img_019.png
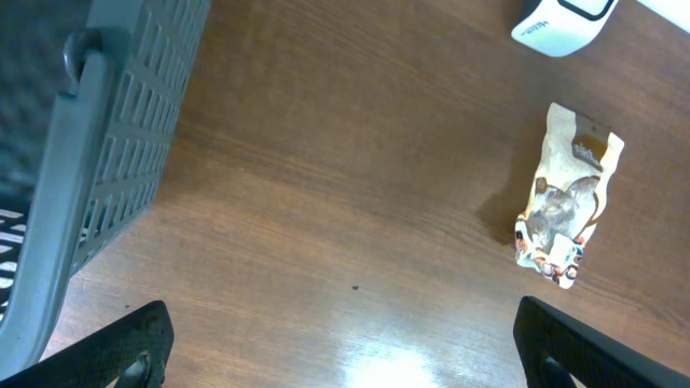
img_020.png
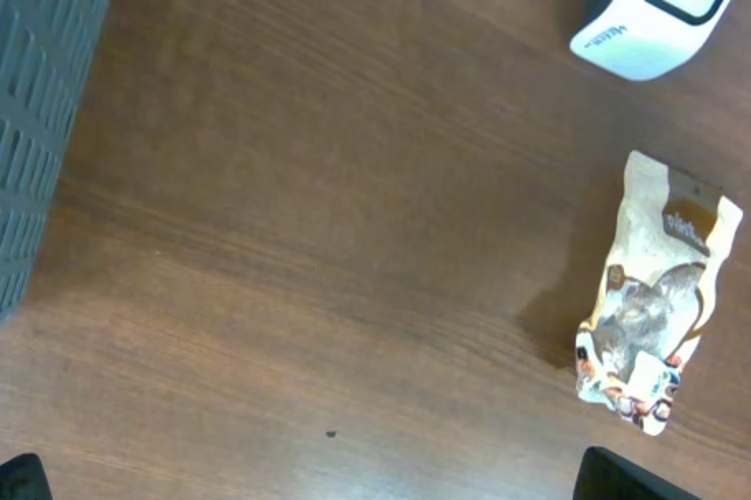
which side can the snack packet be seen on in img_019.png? right
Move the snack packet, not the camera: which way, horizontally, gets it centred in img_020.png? left
